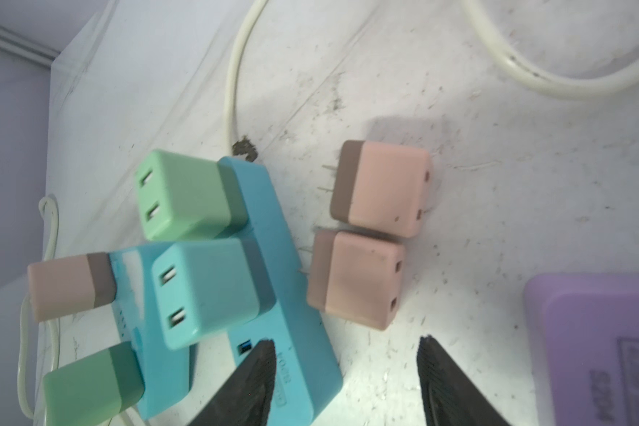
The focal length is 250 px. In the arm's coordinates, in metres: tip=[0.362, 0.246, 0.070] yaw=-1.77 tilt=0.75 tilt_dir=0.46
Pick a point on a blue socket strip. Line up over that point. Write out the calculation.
Blue socket strip: at (291, 320)
Where the gripper would land: (369, 328)
Error right in the picture ≈ -0.047 m
Error up in the picture ≈ -0.003 m
Picture right, in the arm's axes = (cos(yaw), sin(yaw)) = (cos(-1.77), sin(-1.77)) = (-0.198, -0.980)
Picture up, in the arm's axes = (-sin(yaw), cos(yaw)) = (0.980, -0.198)
Move = error right × picture right + error up × picture up = -0.047 × (-0.198, -0.980) + (-0.003) × (0.980, -0.198) = (0.006, 0.047) m
New position = tip + move = (0.362, 0.246) + (0.006, 0.047) = (0.368, 0.293) m
Distance to move = √(0.006² + 0.047²) = 0.047 m
Lined up before moving (within 0.02 m)? 0.047 ≥ 0.02, so no
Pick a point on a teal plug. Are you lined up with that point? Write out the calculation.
Teal plug: at (203, 291)
Where the gripper would land: (369, 328)
Error right in the picture ≈ -0.057 m
Error up in the picture ≈ 0.019 m
Picture right, in the arm's axes = (cos(yaw), sin(yaw)) = (cos(-1.77), sin(-1.77)) = (-0.198, -0.980)
Picture up, in the arm's axes = (-sin(yaw), cos(yaw)) = (0.980, -0.198)
Move = error right × picture right + error up × picture up = -0.057 × (-0.198, -0.980) + 0.019 × (0.980, -0.198) = (0.030, 0.052) m
New position = tip + move = (0.362, 0.246) + (0.030, 0.052) = (0.392, 0.298) m
Distance to move = √(0.030² + 0.052²) = 0.060 m
Lined up (within 0.02 m)? 0.060 ≥ 0.02, so no
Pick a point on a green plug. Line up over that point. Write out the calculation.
Green plug: at (180, 196)
Where the gripper would land: (369, 328)
Error right in the picture ≈ -0.078 m
Error up in the picture ≈ 0.060 m
Picture right, in the arm's axes = (cos(yaw), sin(yaw)) = (cos(-1.77), sin(-1.77)) = (-0.198, -0.980)
Picture up, in the arm's axes = (-sin(yaw), cos(yaw)) = (0.980, -0.198)
Move = error right × picture right + error up × picture up = -0.078 × (-0.198, -0.980) + 0.060 × (0.980, -0.198) = (0.074, 0.065) m
New position = tip + move = (0.362, 0.246) + (0.074, 0.065) = (0.436, 0.311) m
Distance to move = √(0.074² + 0.065²) = 0.098 m
Lined up before moving (within 0.02 m)? 0.098 ≥ 0.02, so no
